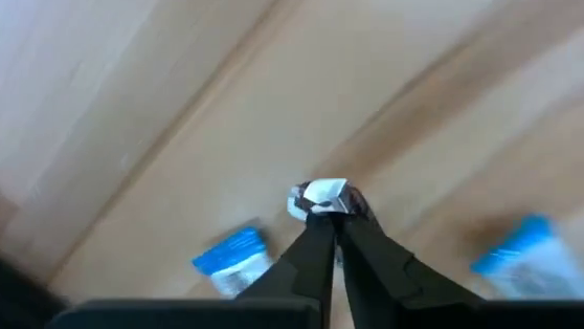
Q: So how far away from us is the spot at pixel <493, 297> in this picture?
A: 150 mm
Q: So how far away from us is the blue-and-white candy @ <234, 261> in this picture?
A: 150 mm
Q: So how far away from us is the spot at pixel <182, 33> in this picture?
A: 130 mm
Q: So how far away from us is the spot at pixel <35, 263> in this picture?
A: 177 mm
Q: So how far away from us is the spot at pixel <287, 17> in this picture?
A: 124 mm
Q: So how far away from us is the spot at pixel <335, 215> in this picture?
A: 102 mm
